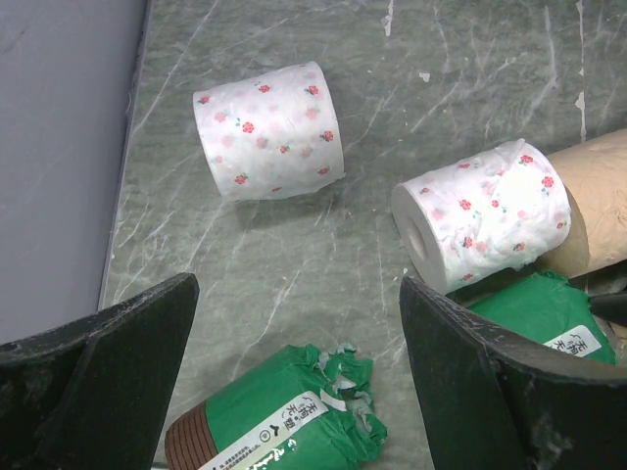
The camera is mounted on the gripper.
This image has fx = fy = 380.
If the bare tan roll seen at x=591, y=168 were slid sideways to the farther side edge of the photo, which edge would it reach, right or left?
=> Left.
Tapping the bare tan roll seen at x=591, y=168 on its right side as the camera sees it: will that move the bare tan roll seen at x=591, y=168 away from the white patterned roll seen at x=268, y=131?
=> No.
